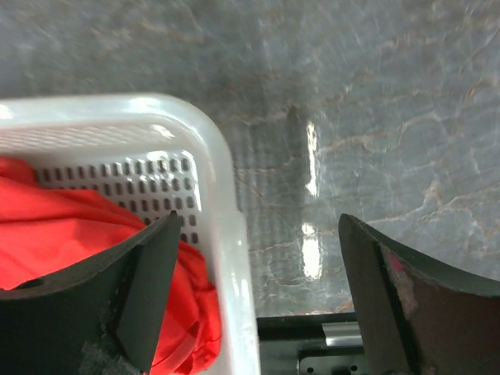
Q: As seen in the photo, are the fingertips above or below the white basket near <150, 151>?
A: below
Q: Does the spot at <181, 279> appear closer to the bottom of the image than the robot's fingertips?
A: yes
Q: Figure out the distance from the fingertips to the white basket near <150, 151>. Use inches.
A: 5.4 in
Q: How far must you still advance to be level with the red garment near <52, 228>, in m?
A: 0.030 m
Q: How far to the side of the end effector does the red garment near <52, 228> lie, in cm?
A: 13.5 cm to the left
